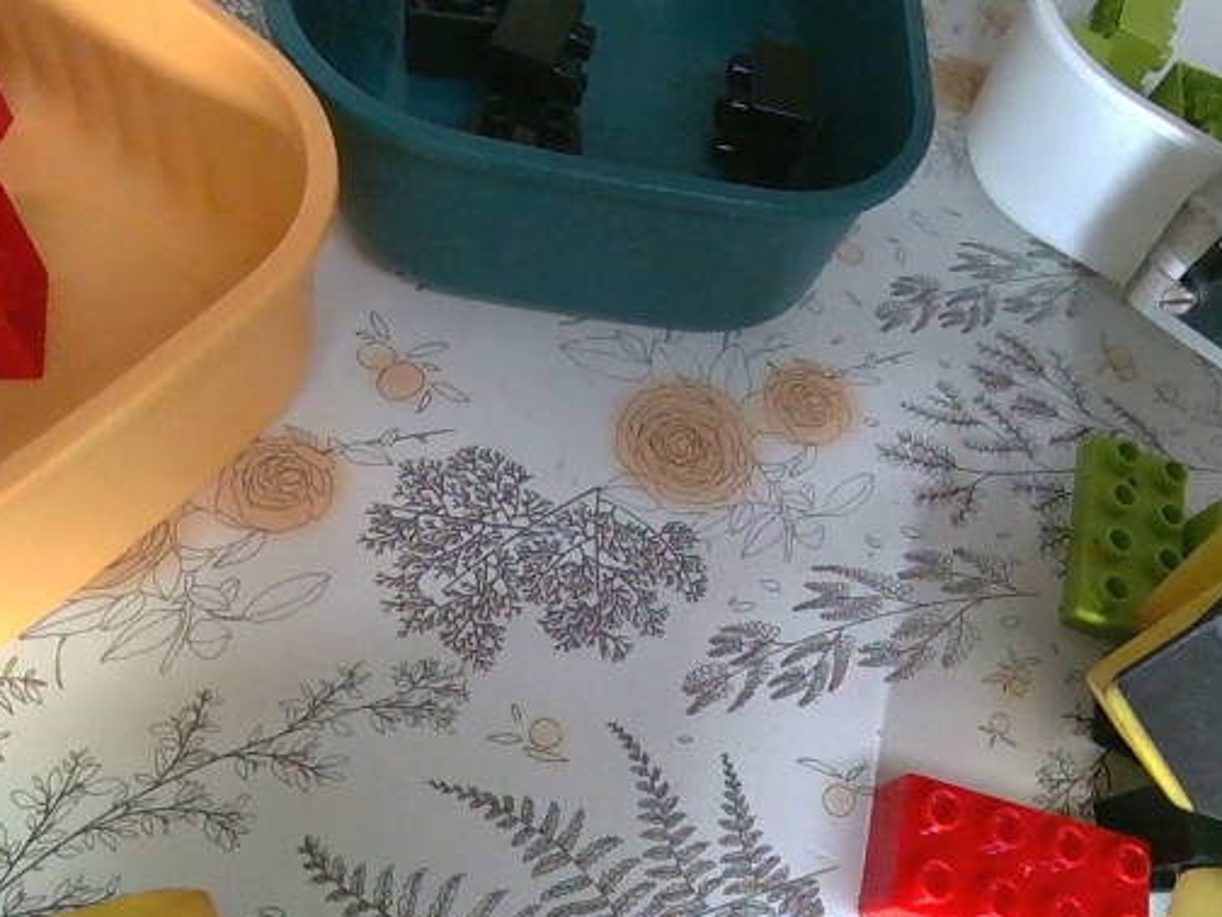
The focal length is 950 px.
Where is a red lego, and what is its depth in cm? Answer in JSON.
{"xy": [1012, 876], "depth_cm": 21.3}
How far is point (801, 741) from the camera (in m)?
0.235
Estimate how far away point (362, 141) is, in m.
0.208
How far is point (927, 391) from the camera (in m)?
0.291
